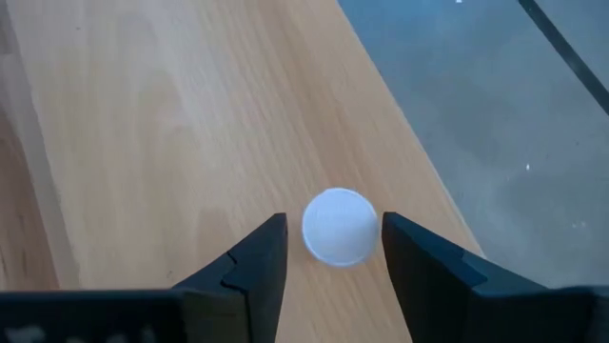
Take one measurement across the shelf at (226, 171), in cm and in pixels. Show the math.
Physical size ≈ 21.3 cm
Opposite edges: (51, 171), (434, 171)
Apparent size = 434 − 51 = 383 px
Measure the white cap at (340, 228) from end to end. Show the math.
Physical size ≈ 2.6 cm
Opposite edges: (340, 188), (340, 267)
Apparent size = 267 − 188 = 79 px
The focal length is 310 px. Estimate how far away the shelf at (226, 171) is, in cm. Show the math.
Depth = focal length × physical size ÷ apparent size = 310 × 21.3 ÷ 383 = 17.2 cm
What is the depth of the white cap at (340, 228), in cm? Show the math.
Depth = focal length × physical size ÷ apparent size = 310 × 2.6 ÷ 79 = 10.2 cm
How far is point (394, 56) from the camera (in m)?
1.31
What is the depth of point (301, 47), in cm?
19.2
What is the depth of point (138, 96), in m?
0.18
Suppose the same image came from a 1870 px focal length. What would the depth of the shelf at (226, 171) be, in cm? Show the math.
Depth = focal length × physical size ÷ apparent size = 1870 × 21.3 ÷ 383 = 104.0 cm
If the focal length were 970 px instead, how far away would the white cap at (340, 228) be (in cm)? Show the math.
Depth = focal length × physical size ÷ apparent size = 970 × 2.6 ÷ 79 = 31.9 cm
